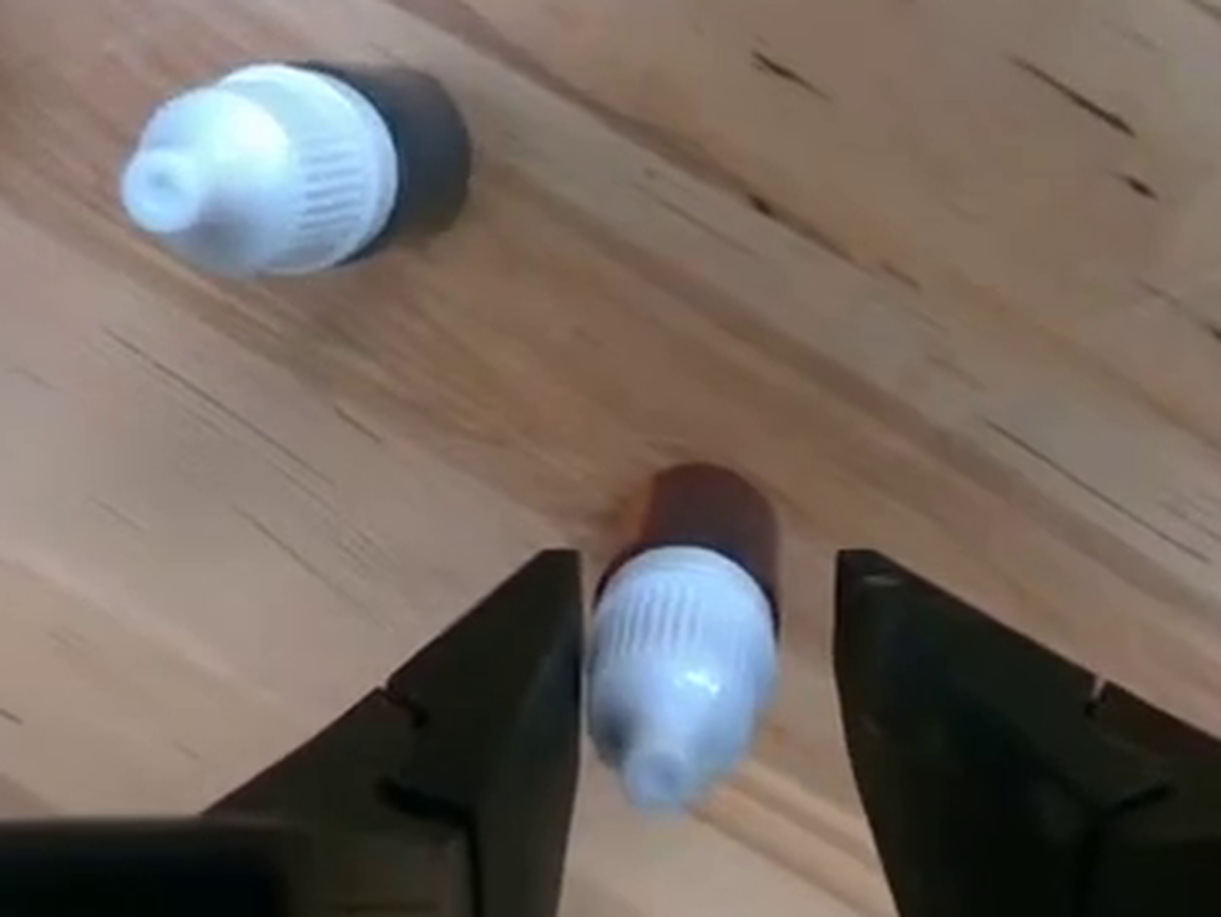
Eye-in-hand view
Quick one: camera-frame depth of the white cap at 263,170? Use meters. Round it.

0.08

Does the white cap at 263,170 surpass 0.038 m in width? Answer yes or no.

No

